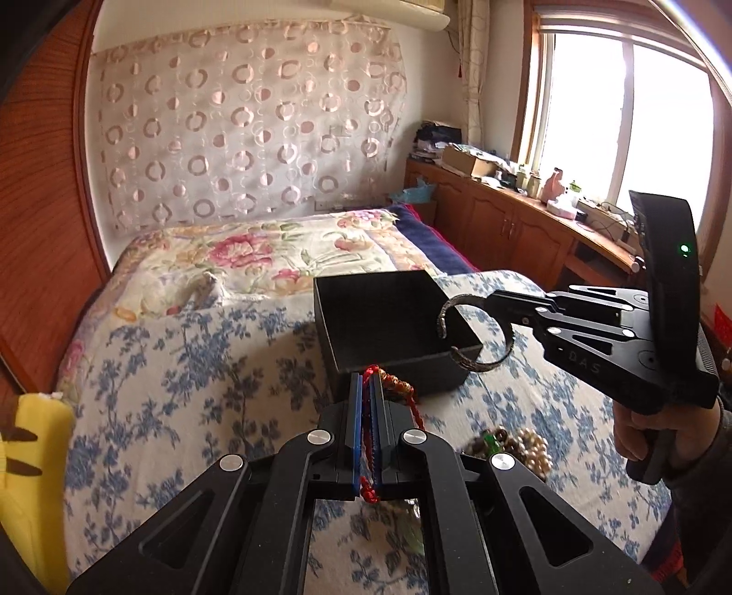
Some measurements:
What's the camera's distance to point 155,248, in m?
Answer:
0.942 meters
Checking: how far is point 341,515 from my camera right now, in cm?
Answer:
15.8 centimeters
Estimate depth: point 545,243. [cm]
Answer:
117.0 centimeters
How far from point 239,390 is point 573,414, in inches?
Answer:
13.5 inches
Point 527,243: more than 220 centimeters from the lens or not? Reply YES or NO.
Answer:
NO
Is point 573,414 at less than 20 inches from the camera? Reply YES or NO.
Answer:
YES
